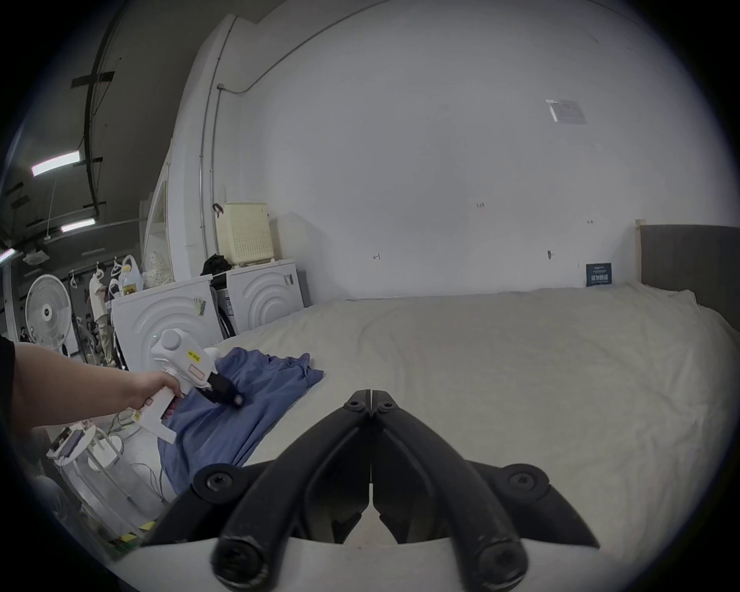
pixel [325, 371] camera range (metres): 0.510
pixel [195, 186] depth value (metres): 1.464
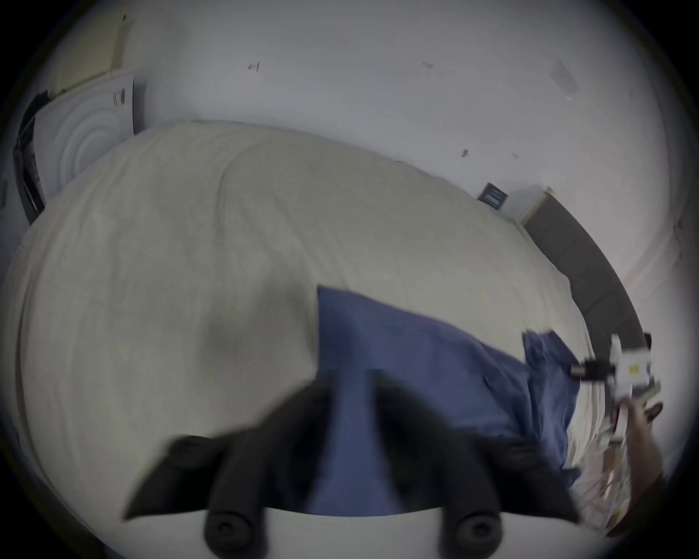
pixel [282, 257] camera range (metres): 0.259
pixel [380, 237] depth value (metres): 0.355
